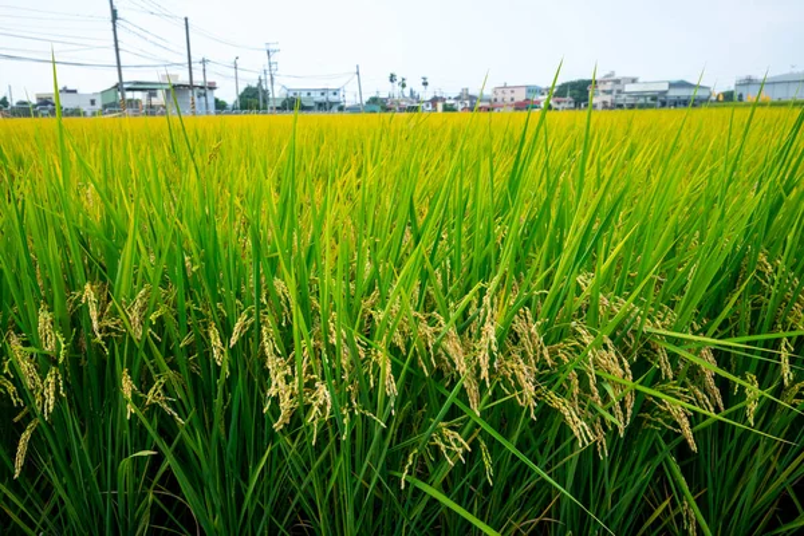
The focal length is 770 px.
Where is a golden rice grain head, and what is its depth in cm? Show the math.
Location: (23, 448)
Edge pixels: (14, 479), (34, 420)
Apparent size = sqrt((34 - 14)^2 + (479 - 420)^2) = 62 px
Actual size ≈ 13.0 cm
Depth = focal length * actual size / apparent size = 770 * 13.0 / 62 = 161.5 cm
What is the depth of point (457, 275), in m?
1.704
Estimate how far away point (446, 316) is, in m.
1.629
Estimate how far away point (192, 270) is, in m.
1.686
